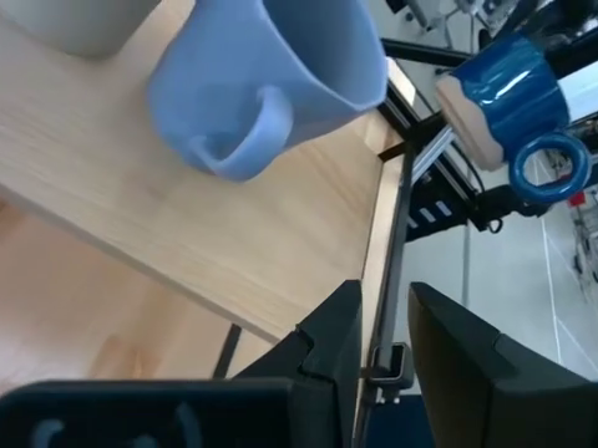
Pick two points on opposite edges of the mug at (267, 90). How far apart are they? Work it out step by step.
Physical span ≈ 12.0 cm
Endpoints: (147, 90), (385, 90)
Span in the image = 385 - 147 = 238 px
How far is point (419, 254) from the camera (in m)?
2.012
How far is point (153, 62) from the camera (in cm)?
22.0
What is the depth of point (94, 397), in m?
0.035
